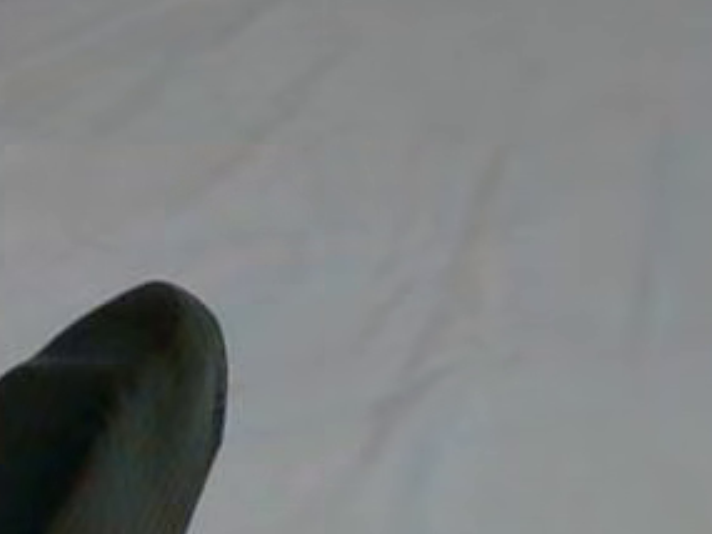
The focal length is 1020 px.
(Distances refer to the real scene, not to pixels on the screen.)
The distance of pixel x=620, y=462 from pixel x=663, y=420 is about 2.7 centimetres.
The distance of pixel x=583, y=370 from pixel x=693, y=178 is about 16.7 centimetres.
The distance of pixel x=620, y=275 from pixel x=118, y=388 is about 35.5 centimetres.
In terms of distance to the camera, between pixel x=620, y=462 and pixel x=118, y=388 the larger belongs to pixel x=620, y=462.
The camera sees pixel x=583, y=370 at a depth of 35.9 centimetres.
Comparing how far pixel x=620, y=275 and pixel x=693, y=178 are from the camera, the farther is pixel x=693, y=178.
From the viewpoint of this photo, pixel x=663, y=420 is 33.3 centimetres away.
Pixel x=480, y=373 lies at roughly 36.1 centimetres from the camera.
